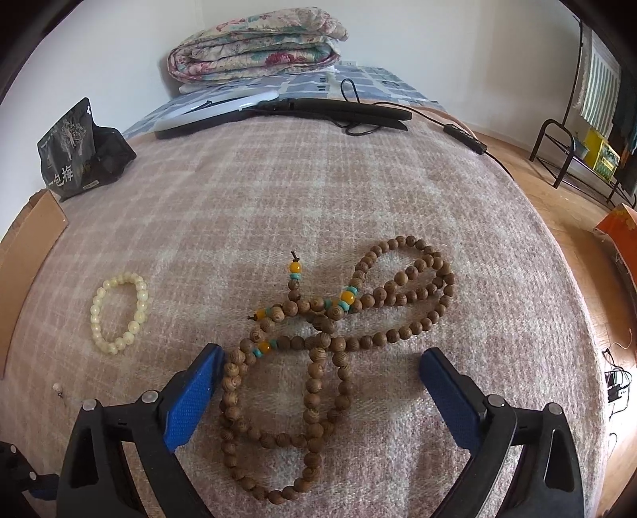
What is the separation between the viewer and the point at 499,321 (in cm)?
11.1

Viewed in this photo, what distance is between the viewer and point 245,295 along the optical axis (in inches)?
4.95

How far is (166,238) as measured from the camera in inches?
6.10

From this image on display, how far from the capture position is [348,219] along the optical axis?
158mm

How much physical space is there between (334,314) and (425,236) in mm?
88

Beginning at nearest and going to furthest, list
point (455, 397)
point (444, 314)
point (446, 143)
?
point (455, 397) < point (444, 314) < point (446, 143)

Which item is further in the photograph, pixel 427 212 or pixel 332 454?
pixel 427 212

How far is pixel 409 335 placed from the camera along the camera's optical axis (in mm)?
106

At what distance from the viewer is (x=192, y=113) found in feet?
0.904

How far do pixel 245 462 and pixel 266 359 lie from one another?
0.050 metres

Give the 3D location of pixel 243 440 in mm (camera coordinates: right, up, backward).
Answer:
(-33, -70, -84)

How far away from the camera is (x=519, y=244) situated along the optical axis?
143mm

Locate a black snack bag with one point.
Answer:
[76, 152]

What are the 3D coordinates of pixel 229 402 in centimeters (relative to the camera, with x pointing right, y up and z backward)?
(-3.7, -5.2, -8.7)

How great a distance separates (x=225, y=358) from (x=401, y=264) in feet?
0.345

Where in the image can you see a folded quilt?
(255, 44)

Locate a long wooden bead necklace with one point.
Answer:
(319, 343)

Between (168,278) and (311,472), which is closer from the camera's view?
(311,472)

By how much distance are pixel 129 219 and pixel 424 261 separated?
24.7 centimetres

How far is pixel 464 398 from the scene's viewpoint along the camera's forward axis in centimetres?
6.6
